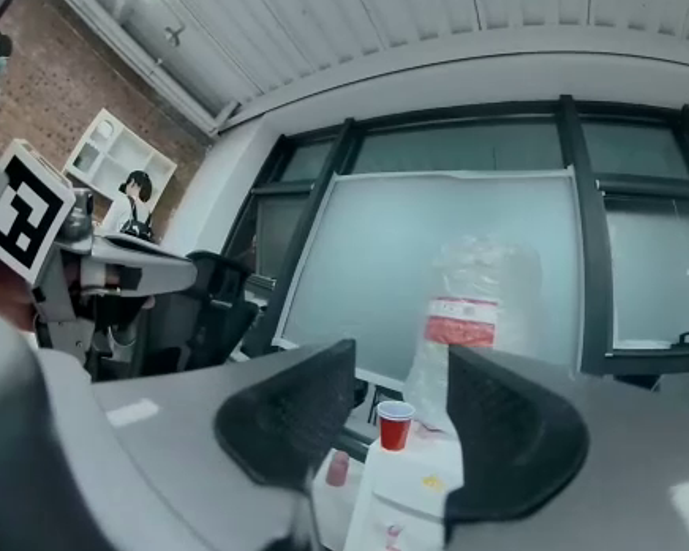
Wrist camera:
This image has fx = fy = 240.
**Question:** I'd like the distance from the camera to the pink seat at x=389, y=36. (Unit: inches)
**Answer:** No pink seat in view, so I can't say.

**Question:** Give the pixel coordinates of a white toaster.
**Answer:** I don't see a white toaster.

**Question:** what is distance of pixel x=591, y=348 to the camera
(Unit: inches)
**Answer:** Roughly 24.5 in.

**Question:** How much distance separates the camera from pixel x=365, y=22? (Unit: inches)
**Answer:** Depth: 43.5 in.

